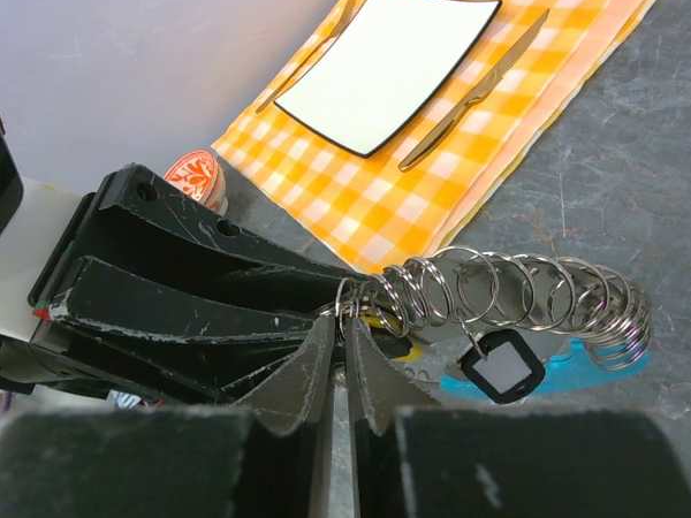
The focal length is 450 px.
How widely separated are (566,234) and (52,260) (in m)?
0.33

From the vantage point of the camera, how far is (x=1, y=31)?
1.707 feet

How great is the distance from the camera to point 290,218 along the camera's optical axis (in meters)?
0.52

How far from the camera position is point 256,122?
644 millimetres

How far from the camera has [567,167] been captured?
36.7cm

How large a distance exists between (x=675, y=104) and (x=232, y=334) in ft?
1.23

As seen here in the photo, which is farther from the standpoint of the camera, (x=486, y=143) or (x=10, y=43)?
(x=10, y=43)

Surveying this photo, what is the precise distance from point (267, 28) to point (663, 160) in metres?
0.57

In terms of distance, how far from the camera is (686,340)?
0.899 ft

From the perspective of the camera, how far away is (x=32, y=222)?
0.525ft

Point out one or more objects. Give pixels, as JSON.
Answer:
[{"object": "end ring", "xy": [351, 301]}]

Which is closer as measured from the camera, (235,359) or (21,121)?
(235,359)

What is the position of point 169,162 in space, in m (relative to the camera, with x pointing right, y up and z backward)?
(-0.274, 0.150, -0.703)

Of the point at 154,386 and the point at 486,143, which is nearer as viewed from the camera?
the point at 154,386

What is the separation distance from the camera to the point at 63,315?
137 mm

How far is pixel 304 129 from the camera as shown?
0.57 meters

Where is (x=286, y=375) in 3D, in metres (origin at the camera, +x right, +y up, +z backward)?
(-0.013, -0.025, -0.095)

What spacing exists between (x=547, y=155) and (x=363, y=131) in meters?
0.20
